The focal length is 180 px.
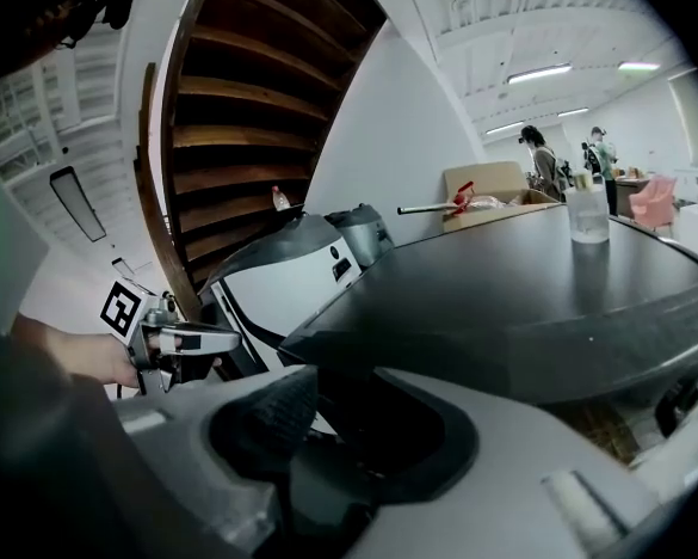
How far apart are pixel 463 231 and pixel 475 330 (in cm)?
45.6

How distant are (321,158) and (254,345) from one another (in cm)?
169.9

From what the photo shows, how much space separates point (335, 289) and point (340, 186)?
1.35 meters

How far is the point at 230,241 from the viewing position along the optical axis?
1.41 meters

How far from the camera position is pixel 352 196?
1.61 metres

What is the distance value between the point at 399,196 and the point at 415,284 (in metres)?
1.40

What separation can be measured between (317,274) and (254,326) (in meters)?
0.28

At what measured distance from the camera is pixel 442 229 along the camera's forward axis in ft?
4.62

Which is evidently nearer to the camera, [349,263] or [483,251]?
[483,251]

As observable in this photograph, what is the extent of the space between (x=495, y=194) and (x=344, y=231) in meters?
1.06

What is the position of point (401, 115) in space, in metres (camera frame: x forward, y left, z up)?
(1.098, -0.425, 1.293)

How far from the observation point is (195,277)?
129.3 cm

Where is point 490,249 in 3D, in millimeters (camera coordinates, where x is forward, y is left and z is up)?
(287, -267, 57)

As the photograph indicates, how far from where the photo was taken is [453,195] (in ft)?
3.62

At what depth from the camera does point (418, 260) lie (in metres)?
0.40

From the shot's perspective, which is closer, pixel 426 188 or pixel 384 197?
pixel 426 188

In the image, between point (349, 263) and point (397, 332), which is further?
point (349, 263)

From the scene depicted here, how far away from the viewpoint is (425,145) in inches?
45.32

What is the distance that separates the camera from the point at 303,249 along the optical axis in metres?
0.54

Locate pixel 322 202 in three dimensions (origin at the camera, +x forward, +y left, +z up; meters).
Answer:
(1.752, 0.267, 0.794)

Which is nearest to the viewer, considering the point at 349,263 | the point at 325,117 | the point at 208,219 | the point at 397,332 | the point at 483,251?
the point at 397,332

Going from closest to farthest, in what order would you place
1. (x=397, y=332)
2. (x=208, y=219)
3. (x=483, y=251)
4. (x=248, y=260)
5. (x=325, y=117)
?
(x=397, y=332), (x=483, y=251), (x=248, y=260), (x=208, y=219), (x=325, y=117)

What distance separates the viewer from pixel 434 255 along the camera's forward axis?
39.1cm
